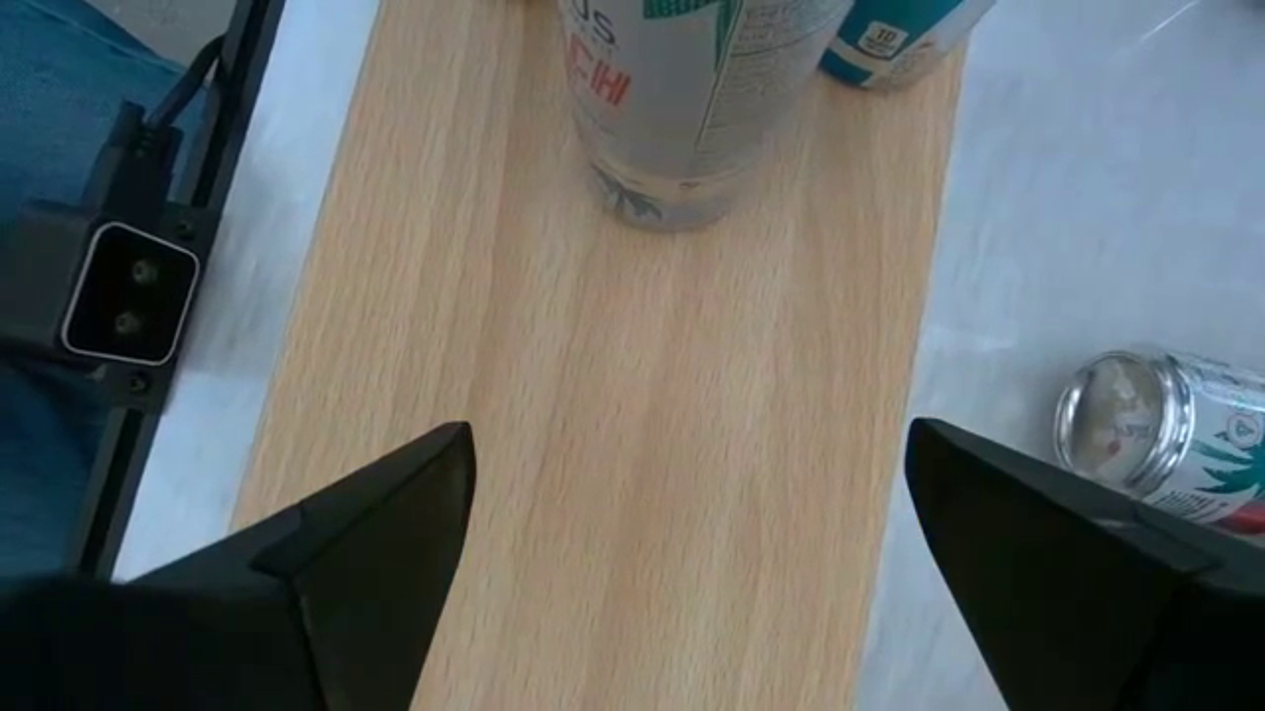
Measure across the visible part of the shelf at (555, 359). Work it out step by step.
True size ≈ 19.0 cm
Opposite edges: (290, 315), (903, 417)
Apparent size = √((903 - 290)² + (417 - 315)²) = 621 px
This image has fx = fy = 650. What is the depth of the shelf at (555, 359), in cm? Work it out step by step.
Depth = focal length · true size / apparent size = 650 · 19.0 / 621 = 19.9 cm
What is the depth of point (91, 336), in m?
0.20
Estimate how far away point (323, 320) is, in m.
0.20
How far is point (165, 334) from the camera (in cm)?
22.2
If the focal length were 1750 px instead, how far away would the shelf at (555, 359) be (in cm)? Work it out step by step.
Depth = focal length · true size / apparent size = 1750 · 19.0 / 621 = 53.5 cm
